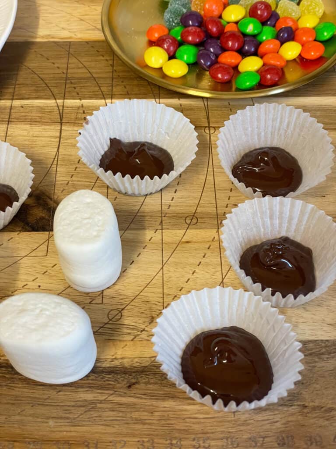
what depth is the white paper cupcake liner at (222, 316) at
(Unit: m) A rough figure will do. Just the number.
0.30
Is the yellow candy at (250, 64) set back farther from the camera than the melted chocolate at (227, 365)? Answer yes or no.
Yes
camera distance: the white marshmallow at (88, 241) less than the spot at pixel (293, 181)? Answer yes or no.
Yes
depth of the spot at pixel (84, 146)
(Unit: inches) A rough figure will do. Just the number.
13
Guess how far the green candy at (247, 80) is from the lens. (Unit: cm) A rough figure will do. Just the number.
37
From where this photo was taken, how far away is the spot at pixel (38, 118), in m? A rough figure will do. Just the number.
0.38
